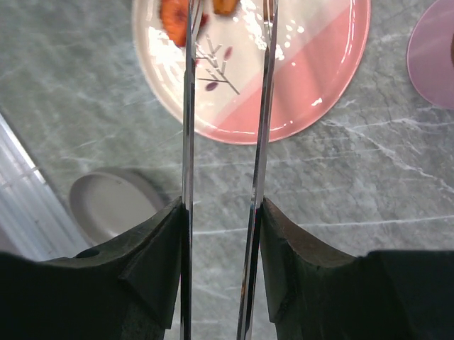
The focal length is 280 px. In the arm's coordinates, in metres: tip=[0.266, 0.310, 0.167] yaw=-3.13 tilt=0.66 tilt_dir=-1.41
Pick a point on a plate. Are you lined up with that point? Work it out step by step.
Plate: pixel (111, 200)
Where the gripper would land if lowered straight down: (244, 154)
Offset right in the picture ≈ -0.150 m
Offset up in the picture ≈ -0.054 m
Picture right, in the arm's axes = (cos(yaw), sin(yaw)) = (cos(-3.13), sin(-3.13)) = (-1.000, -0.012)
Picture up, in the arm's axes = (-sin(yaw), cos(yaw)) = (0.012, -1.000)
Move = offset right × picture right + offset up × picture up = -0.150 × (-1.000, -0.012) + (-0.054) × (0.012, -1.000) = (0.149, 0.056) m
Goal = tip + move = (0.266, 0.310) + (0.149, 0.056) = (0.415, 0.366) m
Length of the move = √(0.149² + 0.056²) = 0.159 m
Lined up (within 0.02 m)? 0.159 ≥ 0.02, so no
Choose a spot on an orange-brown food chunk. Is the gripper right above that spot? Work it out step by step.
Orange-brown food chunk: pixel (175, 30)
Where the gripper would land if lowered straight down: (244, 154)
Offset right in the picture ≈ -0.060 m
Offset up in the picture ≈ 0.116 m
Picture right, in the arm's axes = (cos(yaw), sin(yaw)) = (cos(-3.13), sin(-3.13)) = (-1.000, -0.012)
Picture up, in the arm's axes = (-sin(yaw), cos(yaw)) = (0.012, -1.000)
Move = offset right × picture right + offset up × picture up = -0.060 × (-1.000, -0.012) + 0.116 × (0.012, -1.000) = (0.061, -0.115) m
Goal = tip + move = (0.266, 0.310) + (0.061, -0.115) = (0.327, 0.195) m
Length of the move = √(0.061² + (-0.115)²) = 0.130 m
Lined up (within 0.02 m)? 0.130 ≥ 0.02, so no
